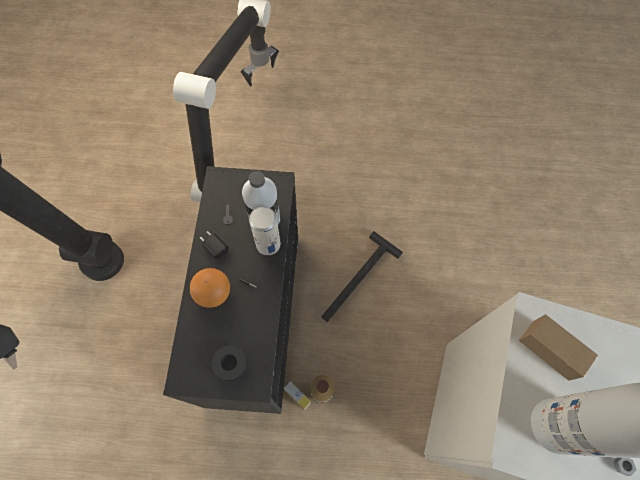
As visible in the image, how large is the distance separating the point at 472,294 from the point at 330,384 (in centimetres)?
51.7

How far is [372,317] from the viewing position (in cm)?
136.2

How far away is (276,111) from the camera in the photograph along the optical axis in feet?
5.402

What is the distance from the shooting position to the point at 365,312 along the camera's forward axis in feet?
4.488

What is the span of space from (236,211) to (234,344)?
29.9cm

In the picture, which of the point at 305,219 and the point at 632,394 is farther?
the point at 305,219

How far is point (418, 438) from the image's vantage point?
1236 mm

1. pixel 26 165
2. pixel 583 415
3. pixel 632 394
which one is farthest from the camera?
pixel 26 165

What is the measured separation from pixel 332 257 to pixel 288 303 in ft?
0.646

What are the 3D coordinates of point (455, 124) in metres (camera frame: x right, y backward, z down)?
(0.472, -1.638, -0.402)

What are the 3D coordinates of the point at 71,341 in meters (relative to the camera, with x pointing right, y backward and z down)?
(-0.697, -1.320, 0.285)

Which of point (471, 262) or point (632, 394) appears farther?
point (471, 262)

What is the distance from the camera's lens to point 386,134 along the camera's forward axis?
5.303ft

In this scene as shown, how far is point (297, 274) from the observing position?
1.410 m

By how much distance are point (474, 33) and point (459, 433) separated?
4.886 ft

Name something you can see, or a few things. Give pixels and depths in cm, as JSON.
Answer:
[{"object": "nut", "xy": [629, 463], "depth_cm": 76.1}, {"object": "box", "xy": [558, 348], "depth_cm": 79.1}]

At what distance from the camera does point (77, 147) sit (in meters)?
1.573

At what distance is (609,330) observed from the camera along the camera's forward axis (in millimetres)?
856
